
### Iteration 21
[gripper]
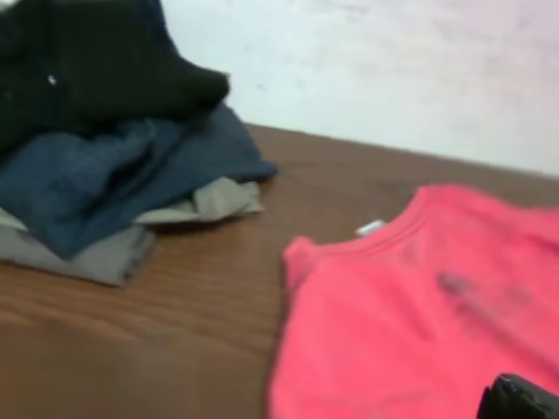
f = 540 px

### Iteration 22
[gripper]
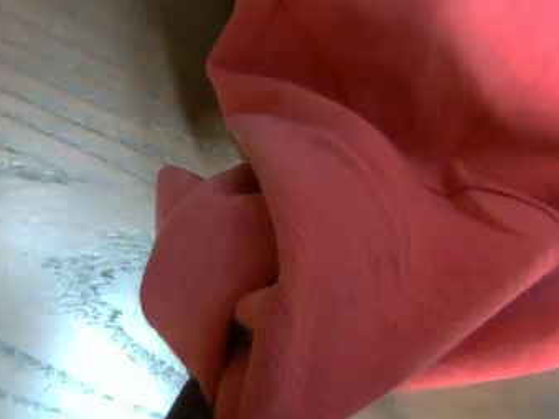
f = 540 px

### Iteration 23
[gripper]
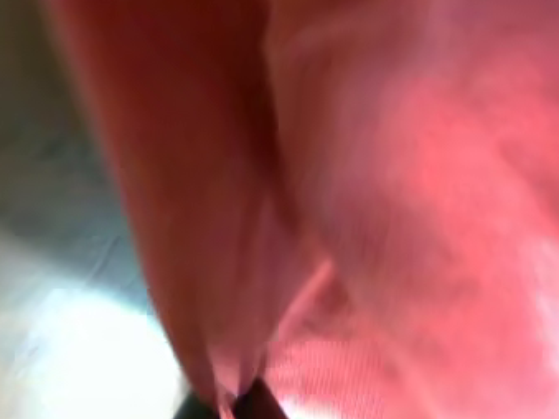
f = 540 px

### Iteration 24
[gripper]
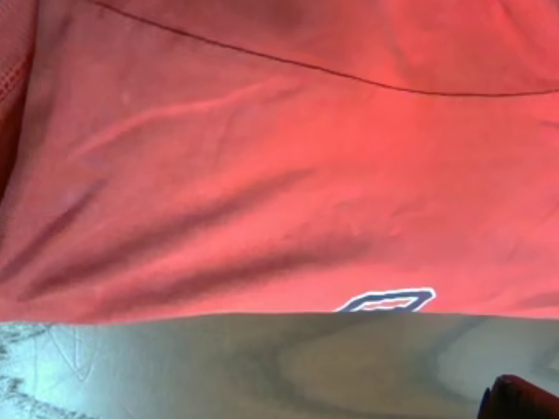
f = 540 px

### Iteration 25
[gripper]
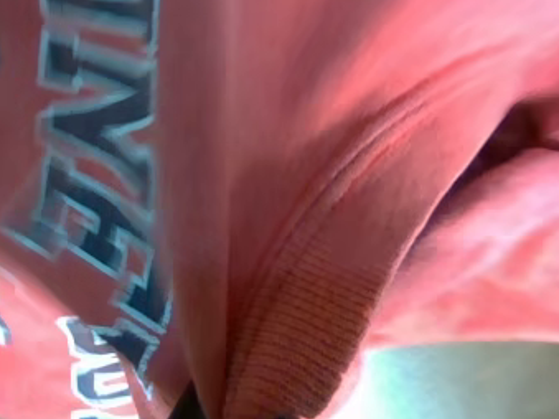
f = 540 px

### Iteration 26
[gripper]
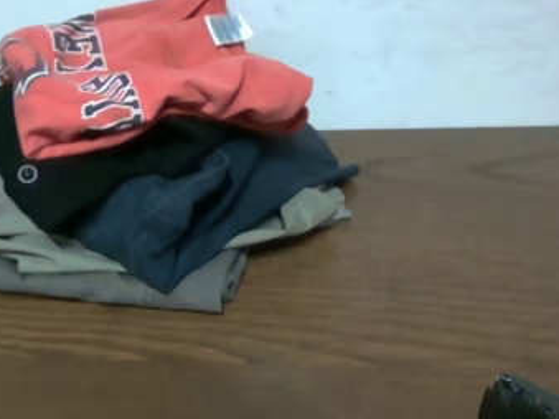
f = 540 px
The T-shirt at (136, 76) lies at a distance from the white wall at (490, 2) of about 36.4 centimeters.
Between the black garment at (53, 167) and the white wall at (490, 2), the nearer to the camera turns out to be the black garment.
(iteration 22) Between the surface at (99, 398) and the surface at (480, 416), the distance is 16.0 centimeters.
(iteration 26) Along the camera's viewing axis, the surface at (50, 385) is 30.0 centimeters out.
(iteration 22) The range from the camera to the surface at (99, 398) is 19.2 centimeters.
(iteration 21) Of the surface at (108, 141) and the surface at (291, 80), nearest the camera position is the surface at (108, 141).
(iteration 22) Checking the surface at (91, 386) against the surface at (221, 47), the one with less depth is the surface at (221, 47).
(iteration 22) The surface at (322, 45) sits 17.3 centimeters from the camera.
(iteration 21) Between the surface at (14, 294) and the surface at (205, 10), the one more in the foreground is the surface at (14, 294).
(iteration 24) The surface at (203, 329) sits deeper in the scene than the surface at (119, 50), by 5.2 centimeters.
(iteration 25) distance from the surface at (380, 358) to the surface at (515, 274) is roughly 6.3 centimeters
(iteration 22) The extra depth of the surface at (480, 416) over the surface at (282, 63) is 6.6 centimeters.
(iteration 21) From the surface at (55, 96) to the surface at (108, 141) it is 4.9 centimeters.
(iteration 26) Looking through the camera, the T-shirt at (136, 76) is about 37.3 centimeters away.
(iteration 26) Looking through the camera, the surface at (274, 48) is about 56.4 centimeters away.
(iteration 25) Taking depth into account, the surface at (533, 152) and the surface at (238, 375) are 16.1 centimeters apart.
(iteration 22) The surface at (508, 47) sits 18.5 centimeters from the camera.
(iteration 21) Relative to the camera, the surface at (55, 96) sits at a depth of 35.7 centimeters.
